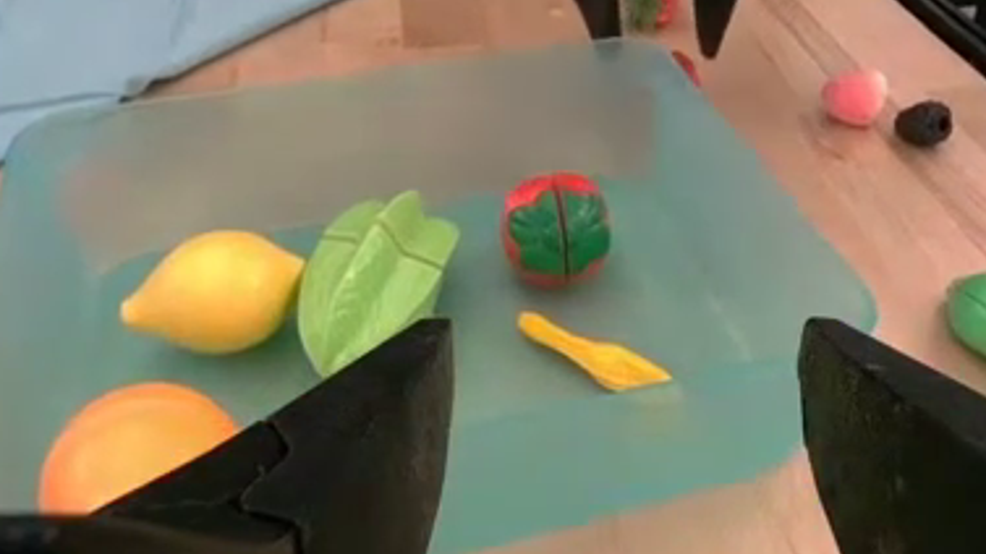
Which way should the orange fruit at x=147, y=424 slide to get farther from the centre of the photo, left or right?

Left

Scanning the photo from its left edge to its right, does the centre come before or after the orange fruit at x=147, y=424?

After

